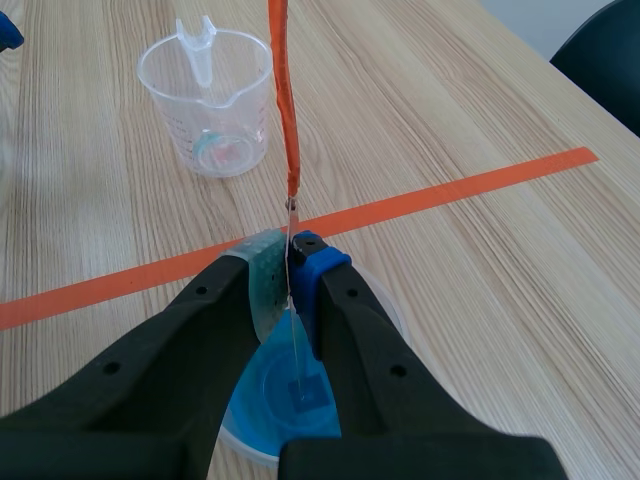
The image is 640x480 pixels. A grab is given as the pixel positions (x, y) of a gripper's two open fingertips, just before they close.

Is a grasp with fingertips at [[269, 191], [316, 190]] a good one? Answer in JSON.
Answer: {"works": true}

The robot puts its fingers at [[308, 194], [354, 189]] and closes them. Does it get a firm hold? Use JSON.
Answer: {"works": false, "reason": "finger_hits_object"}

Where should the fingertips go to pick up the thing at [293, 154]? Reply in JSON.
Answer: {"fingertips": [[268, 188], [316, 190]]}

